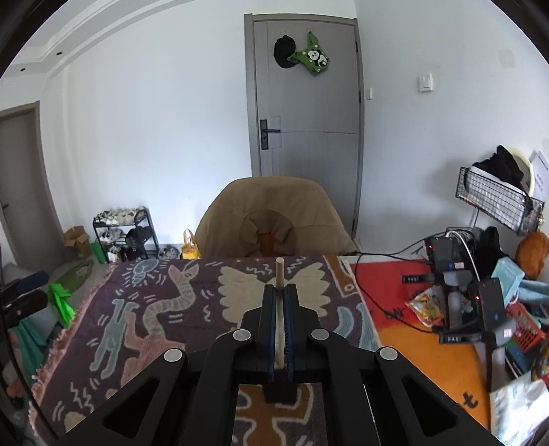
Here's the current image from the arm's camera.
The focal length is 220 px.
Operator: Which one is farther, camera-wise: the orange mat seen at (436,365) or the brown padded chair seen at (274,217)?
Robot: That would be the brown padded chair.
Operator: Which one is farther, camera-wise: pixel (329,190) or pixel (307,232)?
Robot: That would be pixel (329,190).
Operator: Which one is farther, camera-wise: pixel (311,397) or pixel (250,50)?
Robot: That would be pixel (250,50).
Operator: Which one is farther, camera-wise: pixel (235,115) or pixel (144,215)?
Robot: That would be pixel (144,215).
